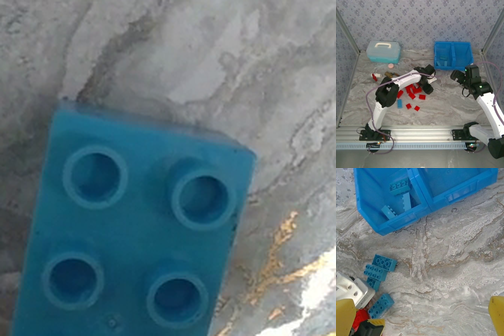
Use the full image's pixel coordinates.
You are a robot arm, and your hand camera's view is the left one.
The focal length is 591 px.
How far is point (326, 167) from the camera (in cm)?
10.9
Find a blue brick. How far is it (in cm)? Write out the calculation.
Location: (125, 303)
Edges: (20, 289), (208, 326)
Size in pixels = sqrt((208 - 20)^2 + (326 - 289)^2) = 192 px
Physical size ≈ 3.0 cm
Distance from the camera = focal length * physical size / size in pixels = 591 * 3.0 / 192 = 9.2 cm
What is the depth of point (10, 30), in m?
0.10
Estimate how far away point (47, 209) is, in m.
0.09
